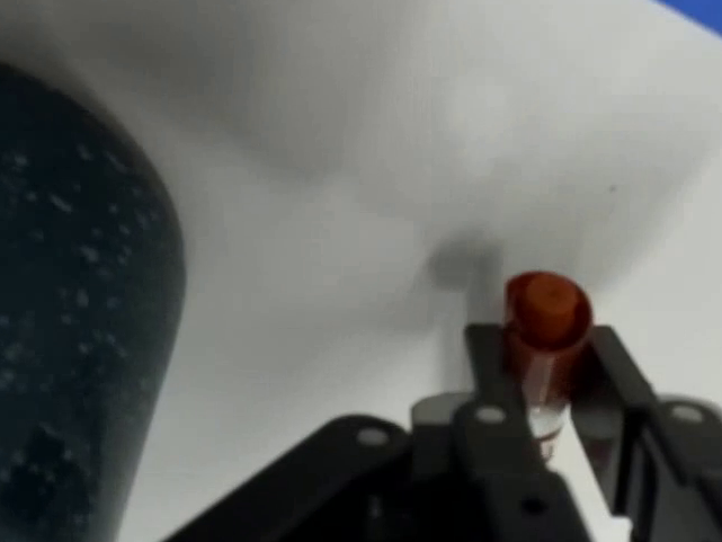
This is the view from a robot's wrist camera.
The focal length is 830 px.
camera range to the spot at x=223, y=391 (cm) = 21
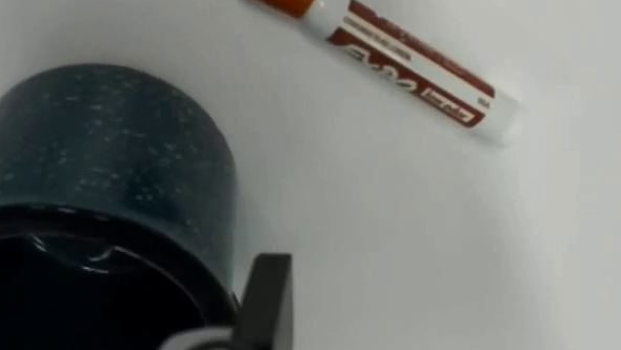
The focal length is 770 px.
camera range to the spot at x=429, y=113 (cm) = 29
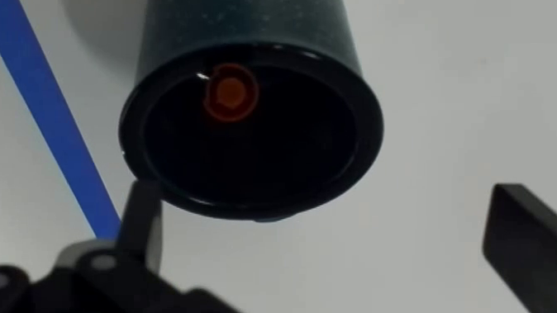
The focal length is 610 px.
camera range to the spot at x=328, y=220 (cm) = 44
